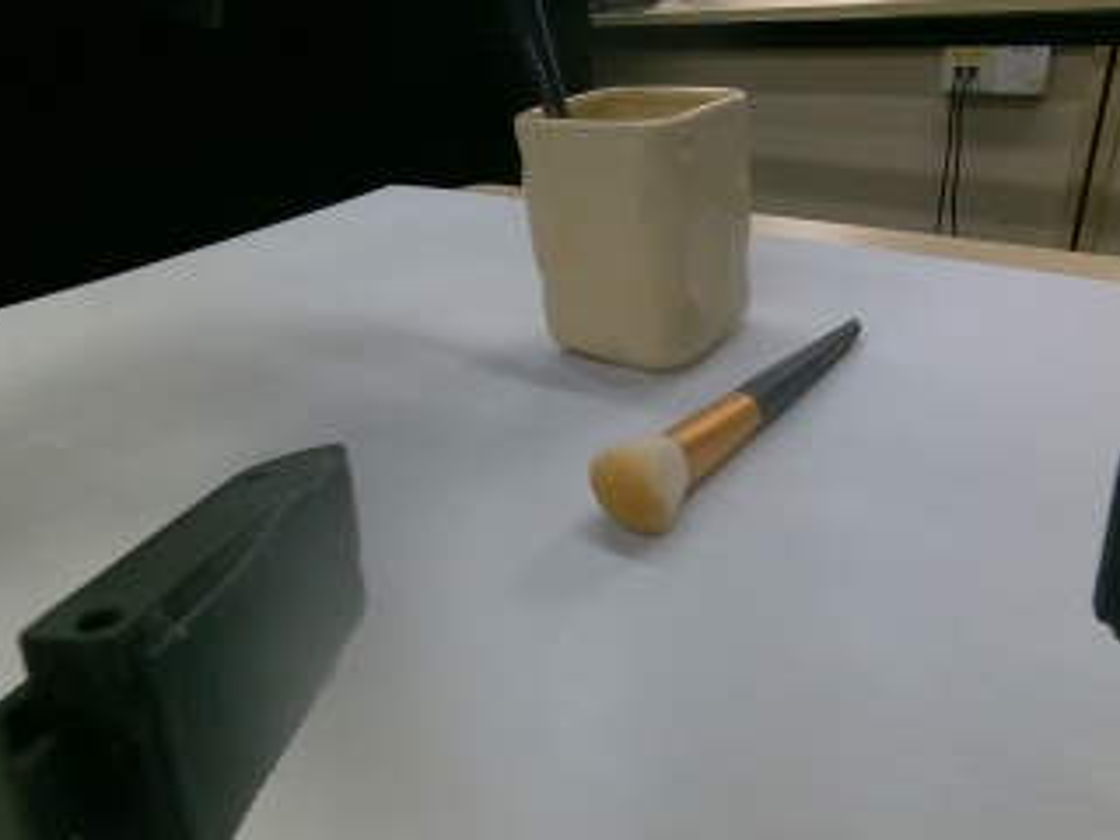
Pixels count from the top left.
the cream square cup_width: 10 centimetres
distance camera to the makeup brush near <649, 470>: 24 centimetres
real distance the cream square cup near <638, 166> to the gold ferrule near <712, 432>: 11 centimetres
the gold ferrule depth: 27 centimetres
